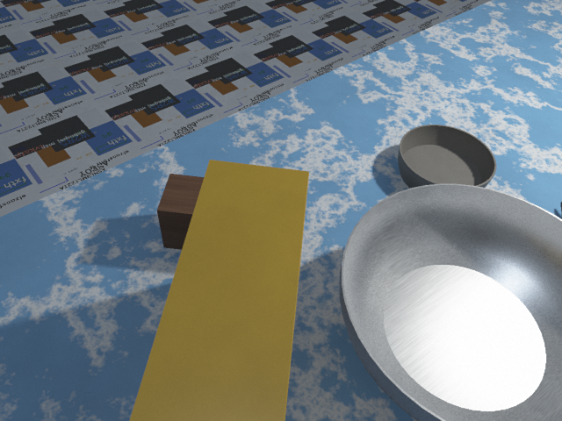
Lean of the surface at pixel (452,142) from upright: 15 deg
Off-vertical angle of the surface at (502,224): 28 deg
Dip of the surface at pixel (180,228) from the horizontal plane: 90 deg
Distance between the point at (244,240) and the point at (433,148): 32 centimeters
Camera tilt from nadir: 42 deg
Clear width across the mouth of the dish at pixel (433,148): 9 centimeters
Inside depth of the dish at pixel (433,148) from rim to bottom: 2 centimeters
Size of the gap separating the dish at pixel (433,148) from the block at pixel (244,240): 16 centimeters
